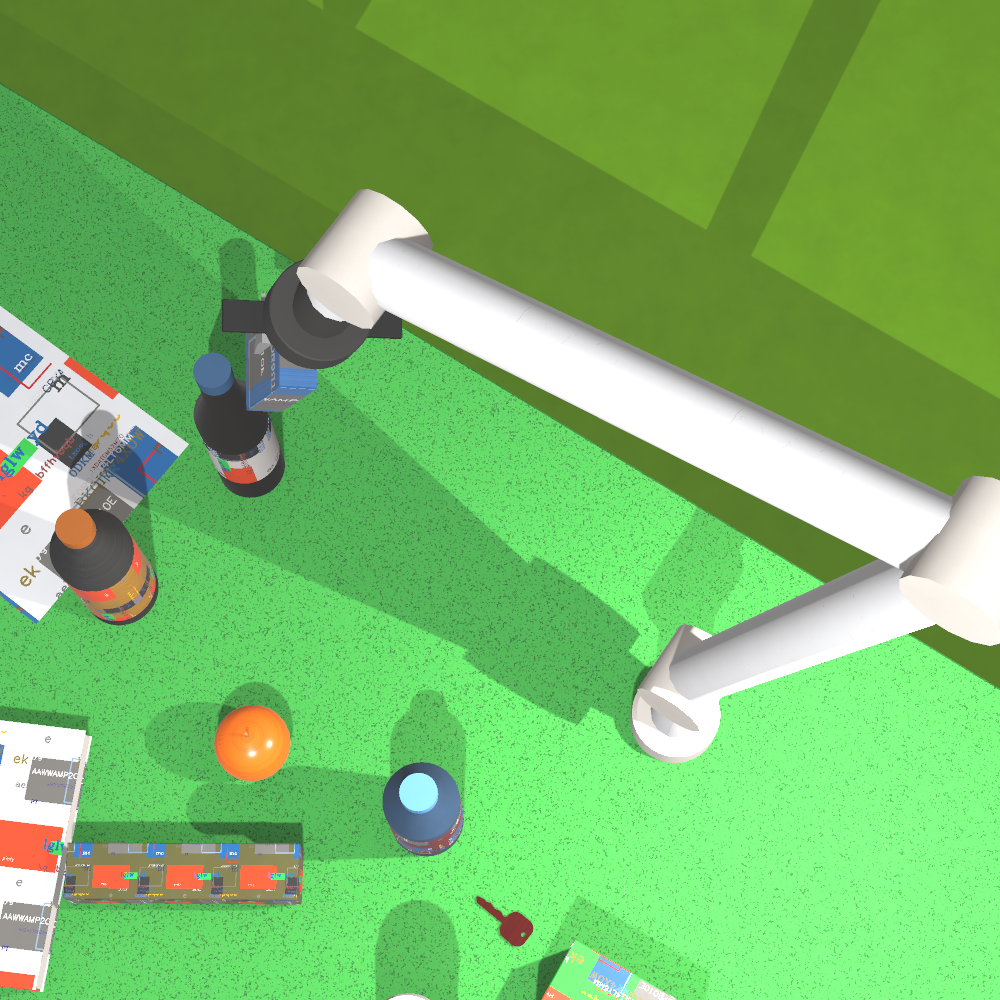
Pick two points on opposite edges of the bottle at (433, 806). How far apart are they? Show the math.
True span ≈ 6.0 cm
Opposite edges: (386, 816), (460, 802)
Span in pixels = √((460 − 386)² + (816 − 802)²) = 75 px
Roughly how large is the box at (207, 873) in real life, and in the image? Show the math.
True span ≈ 19.6 cm
Opposite edges: (65, 872), (302, 874)
Span in pixels = √((302 − 65)² + (874 − 872)²) = 237 px
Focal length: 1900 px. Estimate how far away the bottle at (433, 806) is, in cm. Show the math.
Depth = focal length × true span / span in pixels = 1900 × 6.0 / 75 = 152.0 cm
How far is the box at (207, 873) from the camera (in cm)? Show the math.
Depth = focal length × true span / span in pixels = 1900 × 19.6 / 237 = 157.1 cm
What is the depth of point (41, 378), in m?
1.745
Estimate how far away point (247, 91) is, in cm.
291.2
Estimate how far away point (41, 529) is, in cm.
170.0
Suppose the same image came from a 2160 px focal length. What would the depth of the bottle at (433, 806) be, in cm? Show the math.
Depth = focal length × true span / span in pixels = 2160 × 6.0 / 75 = 172.8 cm
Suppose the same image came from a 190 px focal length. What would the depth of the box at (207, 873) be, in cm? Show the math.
Depth = focal length × true span / span in pixels = 190 × 19.6 / 237 = 15.7 cm
